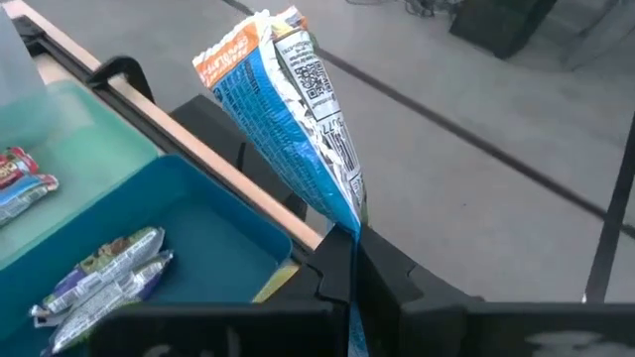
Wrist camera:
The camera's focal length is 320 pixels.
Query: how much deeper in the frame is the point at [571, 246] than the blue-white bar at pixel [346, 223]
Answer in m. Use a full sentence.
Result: Relative to the blue-white bar at pixel [346, 223], the point at [571, 246] is further back by 1.37 m.
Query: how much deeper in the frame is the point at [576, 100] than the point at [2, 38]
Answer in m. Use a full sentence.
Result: Relative to the point at [2, 38], the point at [576, 100] is further back by 1.76 m.
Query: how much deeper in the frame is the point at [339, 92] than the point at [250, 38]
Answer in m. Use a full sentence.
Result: Relative to the point at [250, 38], the point at [339, 92] is further back by 1.79 m.
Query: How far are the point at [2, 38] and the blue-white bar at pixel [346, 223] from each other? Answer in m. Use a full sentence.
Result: The 3D distance between the point at [2, 38] and the blue-white bar at pixel [346, 223] comes to 0.46 m.
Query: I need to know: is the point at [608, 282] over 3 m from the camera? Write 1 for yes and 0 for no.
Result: 0
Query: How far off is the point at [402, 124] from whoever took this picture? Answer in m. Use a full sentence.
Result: The scene depth at the point at [402, 124] is 1.78 m.
